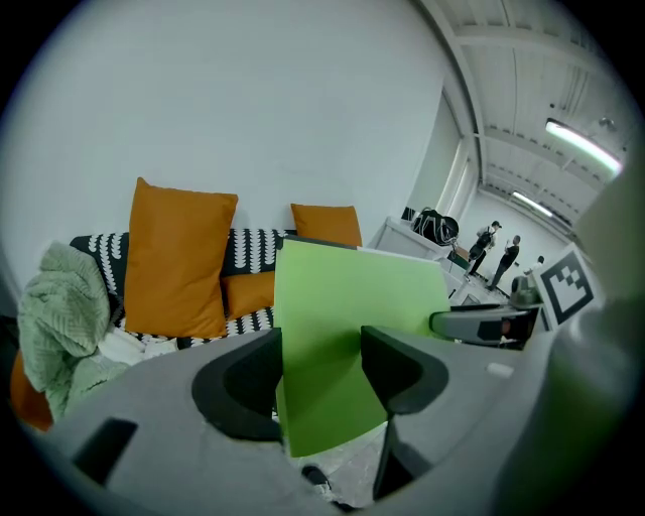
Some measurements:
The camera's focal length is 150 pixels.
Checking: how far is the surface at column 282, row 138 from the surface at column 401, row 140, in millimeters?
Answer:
879 millimetres
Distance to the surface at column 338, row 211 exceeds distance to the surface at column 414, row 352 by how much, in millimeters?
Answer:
733 millimetres
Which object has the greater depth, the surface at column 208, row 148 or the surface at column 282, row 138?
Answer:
The surface at column 282, row 138
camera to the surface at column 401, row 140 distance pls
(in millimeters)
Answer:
876 millimetres
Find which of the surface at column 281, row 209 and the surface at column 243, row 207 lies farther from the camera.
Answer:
The surface at column 281, row 209
